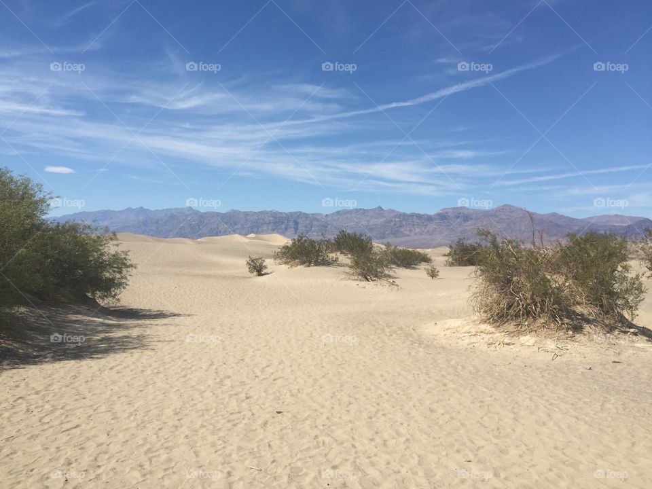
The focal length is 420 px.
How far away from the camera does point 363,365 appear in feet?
28.7

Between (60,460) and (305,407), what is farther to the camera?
(305,407)

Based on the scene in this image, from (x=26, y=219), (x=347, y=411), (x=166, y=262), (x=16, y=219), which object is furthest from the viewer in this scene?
(x=166, y=262)

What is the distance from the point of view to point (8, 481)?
166 inches

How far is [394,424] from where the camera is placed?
582 cm

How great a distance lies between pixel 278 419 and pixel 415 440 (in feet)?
6.34

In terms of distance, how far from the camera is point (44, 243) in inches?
481

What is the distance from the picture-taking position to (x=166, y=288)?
2183cm

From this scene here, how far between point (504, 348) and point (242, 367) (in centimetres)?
601

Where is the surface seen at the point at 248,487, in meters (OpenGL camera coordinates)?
(-0.80, -2.49, -4.27)

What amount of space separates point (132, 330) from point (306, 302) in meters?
8.14

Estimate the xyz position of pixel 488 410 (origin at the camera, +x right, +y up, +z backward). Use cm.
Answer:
(244, -249, -623)

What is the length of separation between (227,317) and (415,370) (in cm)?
816

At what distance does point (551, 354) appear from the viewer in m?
9.09

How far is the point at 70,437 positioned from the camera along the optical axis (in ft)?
17.0

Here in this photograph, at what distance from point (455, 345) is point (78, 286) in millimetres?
12133

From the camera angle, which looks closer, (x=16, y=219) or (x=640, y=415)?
(x=640, y=415)

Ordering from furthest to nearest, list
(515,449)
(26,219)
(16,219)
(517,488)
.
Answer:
(26,219) > (16,219) > (515,449) > (517,488)

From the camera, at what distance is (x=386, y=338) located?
11172 mm

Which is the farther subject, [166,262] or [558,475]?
[166,262]

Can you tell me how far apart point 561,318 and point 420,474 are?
285 inches

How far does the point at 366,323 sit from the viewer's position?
505 inches

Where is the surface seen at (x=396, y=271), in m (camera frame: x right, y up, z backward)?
(5.02, -1.90, -29.44)
